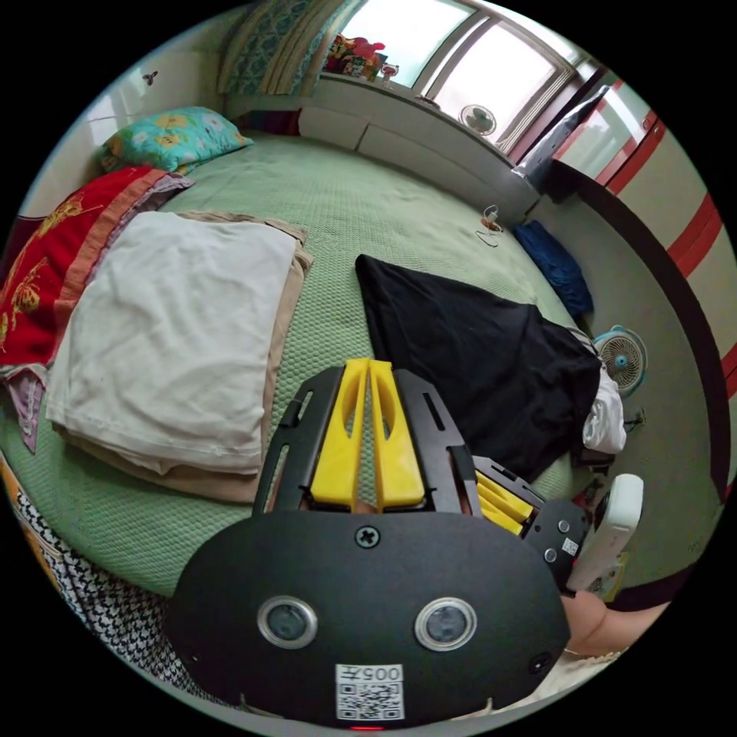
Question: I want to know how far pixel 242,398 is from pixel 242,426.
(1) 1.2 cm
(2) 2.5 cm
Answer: (2)

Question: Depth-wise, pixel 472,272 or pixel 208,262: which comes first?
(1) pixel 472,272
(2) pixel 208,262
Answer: (2)

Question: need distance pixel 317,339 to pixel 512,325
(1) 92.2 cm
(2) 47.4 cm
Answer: (2)

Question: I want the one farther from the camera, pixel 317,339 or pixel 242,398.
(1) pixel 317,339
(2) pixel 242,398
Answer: (1)

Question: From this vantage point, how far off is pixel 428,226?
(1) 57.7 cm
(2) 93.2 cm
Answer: (1)

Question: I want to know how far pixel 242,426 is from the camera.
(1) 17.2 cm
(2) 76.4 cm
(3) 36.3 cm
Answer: (1)

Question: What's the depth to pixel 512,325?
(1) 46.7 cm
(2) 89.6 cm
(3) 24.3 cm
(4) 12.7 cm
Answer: (1)

